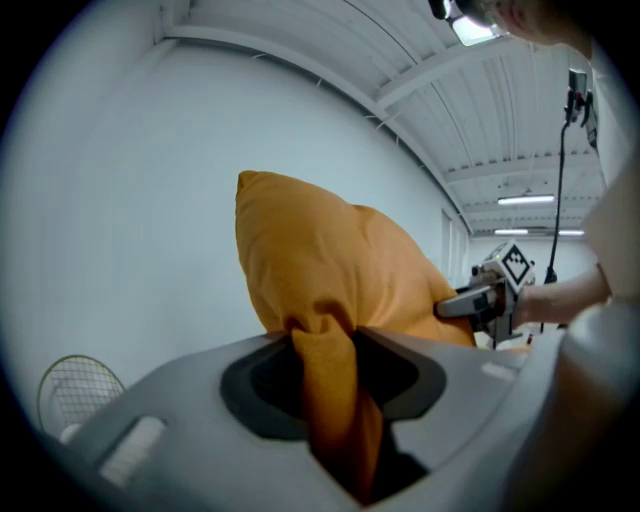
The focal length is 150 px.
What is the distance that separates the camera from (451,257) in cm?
317.6

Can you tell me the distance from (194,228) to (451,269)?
4.758 meters

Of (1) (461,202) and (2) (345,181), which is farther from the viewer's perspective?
(1) (461,202)

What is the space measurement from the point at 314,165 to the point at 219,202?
0.716 metres

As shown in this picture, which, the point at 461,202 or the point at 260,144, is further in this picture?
the point at 461,202

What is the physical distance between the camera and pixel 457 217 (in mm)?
3319

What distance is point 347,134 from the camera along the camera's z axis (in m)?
1.204

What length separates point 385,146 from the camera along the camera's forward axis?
1510 millimetres

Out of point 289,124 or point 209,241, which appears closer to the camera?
point 209,241

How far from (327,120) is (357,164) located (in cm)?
49.0

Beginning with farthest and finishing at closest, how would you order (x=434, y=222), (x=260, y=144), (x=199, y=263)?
(x=434, y=222)
(x=260, y=144)
(x=199, y=263)

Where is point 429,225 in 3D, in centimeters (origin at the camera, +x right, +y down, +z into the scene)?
(168.8, -45.5, 214.2)

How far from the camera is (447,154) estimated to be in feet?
5.496

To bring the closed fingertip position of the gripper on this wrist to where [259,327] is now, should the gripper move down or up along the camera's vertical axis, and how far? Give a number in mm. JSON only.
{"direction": "down", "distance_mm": 433}

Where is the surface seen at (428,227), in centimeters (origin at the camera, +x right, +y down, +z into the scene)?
(164.3, -41.5, 211.3)

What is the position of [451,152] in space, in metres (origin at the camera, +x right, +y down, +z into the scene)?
(1.891, -1.520, 1.601)

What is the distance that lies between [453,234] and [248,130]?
14.969ft

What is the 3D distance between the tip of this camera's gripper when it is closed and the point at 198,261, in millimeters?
916

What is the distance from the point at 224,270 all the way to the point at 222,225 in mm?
259

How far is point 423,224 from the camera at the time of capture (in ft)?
6.600

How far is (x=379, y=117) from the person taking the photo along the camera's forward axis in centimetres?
123.6

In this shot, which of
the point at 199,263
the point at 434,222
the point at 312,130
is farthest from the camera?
the point at 434,222

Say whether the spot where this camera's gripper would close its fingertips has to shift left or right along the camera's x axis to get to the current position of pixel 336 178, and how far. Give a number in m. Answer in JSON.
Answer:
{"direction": "right", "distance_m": 0.082}

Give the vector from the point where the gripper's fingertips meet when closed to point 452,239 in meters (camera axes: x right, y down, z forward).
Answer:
(3.241, -0.412, 3.066)

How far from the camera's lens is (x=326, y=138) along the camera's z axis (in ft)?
3.568

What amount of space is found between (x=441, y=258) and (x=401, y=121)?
252.2 cm

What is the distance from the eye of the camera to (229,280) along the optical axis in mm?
787
